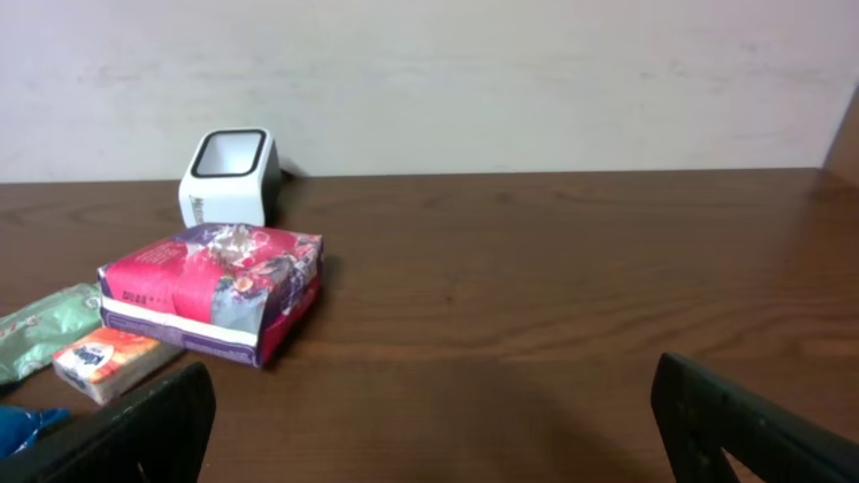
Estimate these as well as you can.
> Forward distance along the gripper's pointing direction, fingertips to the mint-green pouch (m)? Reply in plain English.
The axial distance from the jaws to the mint-green pouch is 0.198 meters.
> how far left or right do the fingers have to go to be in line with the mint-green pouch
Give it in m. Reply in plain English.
The side offset from the fingertips to the mint-green pouch works out to 0.280 meters left.
